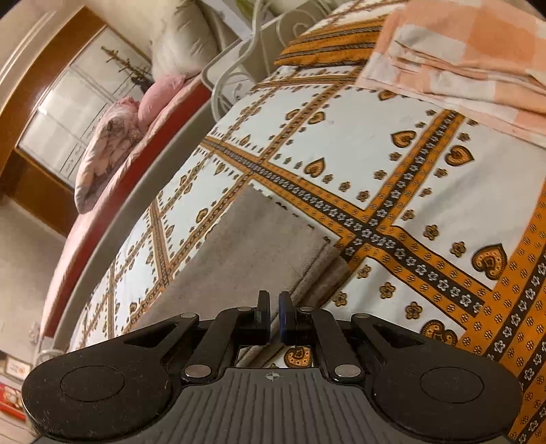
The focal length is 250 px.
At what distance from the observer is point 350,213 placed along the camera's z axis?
209mm

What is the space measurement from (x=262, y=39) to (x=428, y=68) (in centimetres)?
54.7

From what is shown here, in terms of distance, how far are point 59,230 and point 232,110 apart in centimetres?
455.5

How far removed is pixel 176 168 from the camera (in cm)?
105.2

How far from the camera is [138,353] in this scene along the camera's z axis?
0.192ft

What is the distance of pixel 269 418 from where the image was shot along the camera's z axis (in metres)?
0.04

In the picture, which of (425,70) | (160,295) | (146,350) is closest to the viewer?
(146,350)

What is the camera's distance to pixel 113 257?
3.468ft

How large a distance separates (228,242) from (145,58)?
3882 mm

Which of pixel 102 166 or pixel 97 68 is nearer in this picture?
pixel 102 166

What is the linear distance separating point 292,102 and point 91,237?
1.15 m

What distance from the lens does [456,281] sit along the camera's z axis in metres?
0.13

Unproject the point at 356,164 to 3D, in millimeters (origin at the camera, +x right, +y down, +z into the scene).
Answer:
(81, -70, 232)

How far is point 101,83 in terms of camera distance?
2.47 m

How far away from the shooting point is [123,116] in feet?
3.33

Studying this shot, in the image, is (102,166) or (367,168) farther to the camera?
(102,166)

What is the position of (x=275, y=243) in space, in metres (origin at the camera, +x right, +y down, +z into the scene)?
(0.002, 0.007, 0.229)

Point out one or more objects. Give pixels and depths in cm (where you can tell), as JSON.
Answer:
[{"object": "pants", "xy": [253, 246], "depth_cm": 24.5}, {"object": "folded peach checked cloth", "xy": [471, 58]}]
